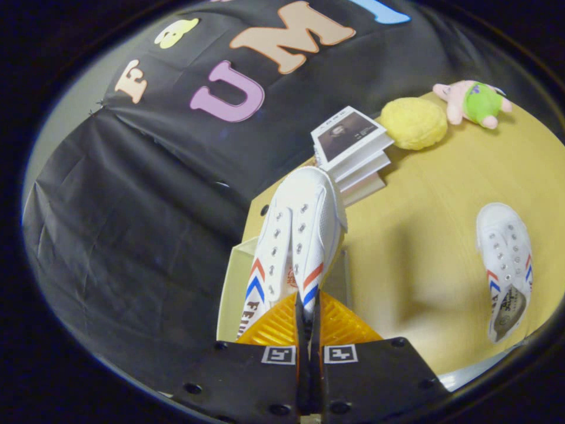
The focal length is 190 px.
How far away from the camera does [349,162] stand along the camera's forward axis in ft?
1.261

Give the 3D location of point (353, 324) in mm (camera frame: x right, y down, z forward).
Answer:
(37, 72, 85)

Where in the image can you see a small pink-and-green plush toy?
[472,103]

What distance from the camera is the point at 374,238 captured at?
35.9 cm

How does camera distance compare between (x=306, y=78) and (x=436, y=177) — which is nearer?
(x=436, y=177)

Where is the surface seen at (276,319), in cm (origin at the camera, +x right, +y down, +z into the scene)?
(-0.6, 7.3, 9.9)

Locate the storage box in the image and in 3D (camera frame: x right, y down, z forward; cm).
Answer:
(229, 282), at (-11.6, 16.9, 37.5)

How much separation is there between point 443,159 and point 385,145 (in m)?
0.141

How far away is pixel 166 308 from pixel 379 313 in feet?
2.697

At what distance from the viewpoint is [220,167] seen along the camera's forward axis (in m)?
0.985

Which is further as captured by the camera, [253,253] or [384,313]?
[253,253]

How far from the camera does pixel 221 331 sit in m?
0.305

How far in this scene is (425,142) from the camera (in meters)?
0.315

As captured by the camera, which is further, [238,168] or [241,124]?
[238,168]

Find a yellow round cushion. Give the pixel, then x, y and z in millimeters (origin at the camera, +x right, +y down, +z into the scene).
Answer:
(414, 122), at (271, -227, 300)

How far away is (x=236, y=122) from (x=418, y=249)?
87.2 cm

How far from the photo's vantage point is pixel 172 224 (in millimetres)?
828

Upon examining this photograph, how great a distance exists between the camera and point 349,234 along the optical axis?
415 mm

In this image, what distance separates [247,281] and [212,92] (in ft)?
2.776

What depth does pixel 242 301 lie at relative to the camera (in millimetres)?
370

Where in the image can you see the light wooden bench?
[428,247]
